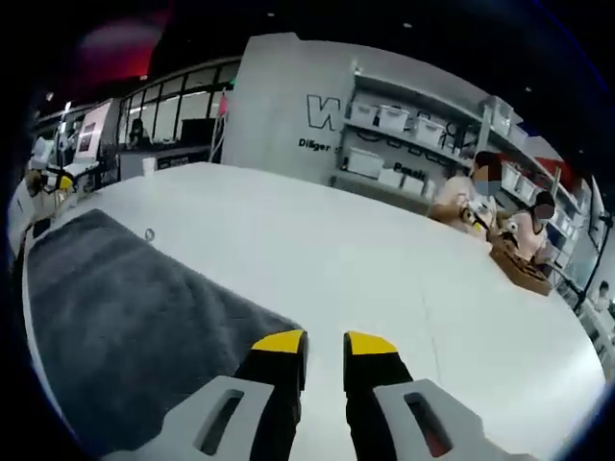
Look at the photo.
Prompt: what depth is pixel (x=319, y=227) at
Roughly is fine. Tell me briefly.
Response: Around 52 cm.

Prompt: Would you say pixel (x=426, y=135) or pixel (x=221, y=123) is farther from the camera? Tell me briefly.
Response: Pixel (x=221, y=123) is further away.

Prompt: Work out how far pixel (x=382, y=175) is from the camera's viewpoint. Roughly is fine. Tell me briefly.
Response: 208 cm or so.

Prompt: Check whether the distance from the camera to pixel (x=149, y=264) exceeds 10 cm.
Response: Yep.

